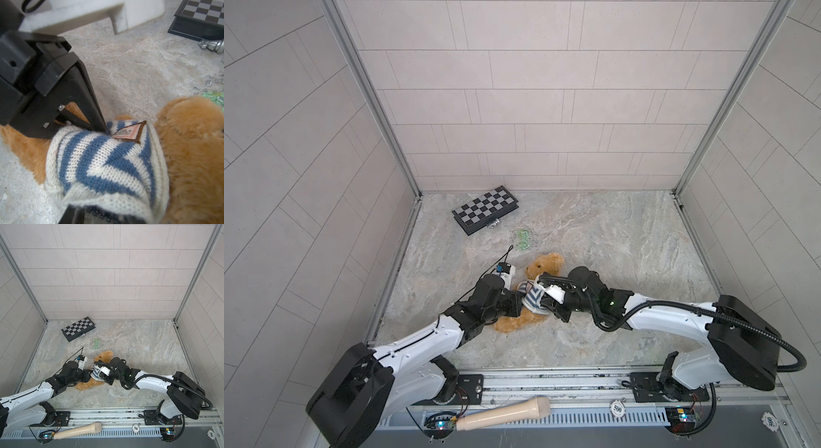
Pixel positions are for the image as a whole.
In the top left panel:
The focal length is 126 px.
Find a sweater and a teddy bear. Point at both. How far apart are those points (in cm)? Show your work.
Sweater: pixel (100, 164), depth ~ 8.1 cm
Teddy bear: pixel (216, 164), depth ~ 8.8 cm
Offset in the image plane ~ 8.1 cm
Depth offset = 8.8 - 8.1 = 0.7 cm
Straight-line distance = sqrt(offset in the image plane**2 + depth offset**2) = sqrt(8.1**2 + 0.7**2) = 8.1 cm
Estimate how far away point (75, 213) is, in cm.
6.5
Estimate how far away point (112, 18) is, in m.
0.085
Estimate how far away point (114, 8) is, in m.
0.078
